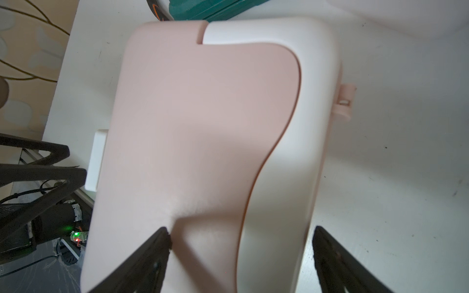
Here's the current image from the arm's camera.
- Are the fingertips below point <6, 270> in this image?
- no
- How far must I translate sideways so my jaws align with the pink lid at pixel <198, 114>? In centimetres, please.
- 2.4 cm to the left
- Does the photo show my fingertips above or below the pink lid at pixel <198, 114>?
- below
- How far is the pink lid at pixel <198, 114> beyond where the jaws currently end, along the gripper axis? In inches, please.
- about 1.2 in
